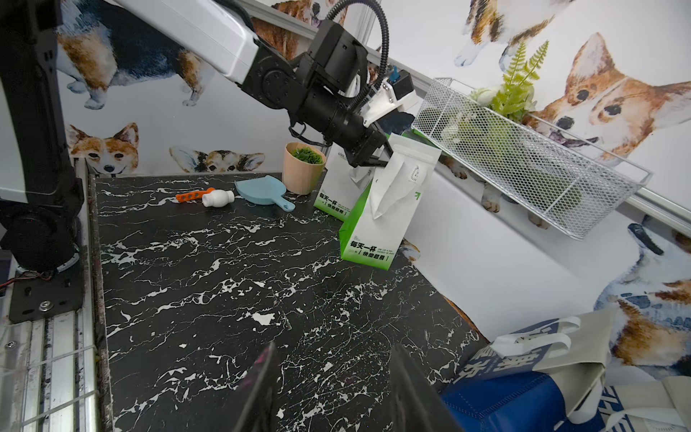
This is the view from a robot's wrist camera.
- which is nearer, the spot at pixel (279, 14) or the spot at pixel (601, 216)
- the spot at pixel (601, 216)
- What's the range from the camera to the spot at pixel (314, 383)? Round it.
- ~40 cm
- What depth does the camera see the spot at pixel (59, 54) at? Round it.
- ~48 cm
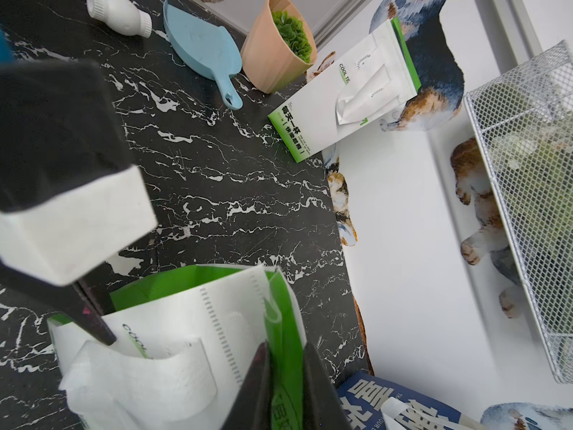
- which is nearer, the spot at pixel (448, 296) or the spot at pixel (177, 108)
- the spot at pixel (177, 108)
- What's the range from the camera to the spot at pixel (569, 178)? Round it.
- ~29 cm
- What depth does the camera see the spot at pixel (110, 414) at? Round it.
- ~13 cm
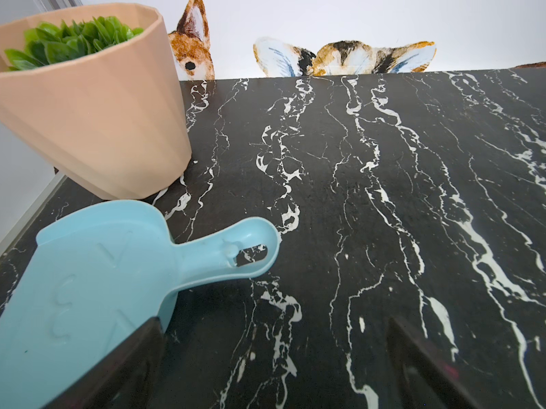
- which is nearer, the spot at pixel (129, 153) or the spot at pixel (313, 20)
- the spot at pixel (129, 153)
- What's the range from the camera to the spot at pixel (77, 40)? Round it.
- ~18 cm
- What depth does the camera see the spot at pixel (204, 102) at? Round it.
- ~32 cm
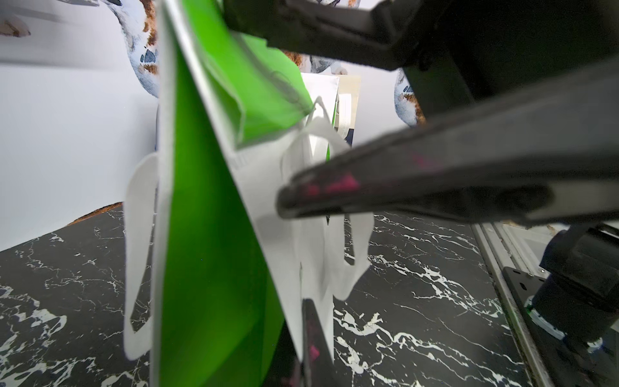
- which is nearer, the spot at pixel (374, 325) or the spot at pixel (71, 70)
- the spot at pixel (374, 325)
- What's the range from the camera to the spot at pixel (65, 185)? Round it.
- ~39 cm
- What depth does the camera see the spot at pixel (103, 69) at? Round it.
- ~40 cm
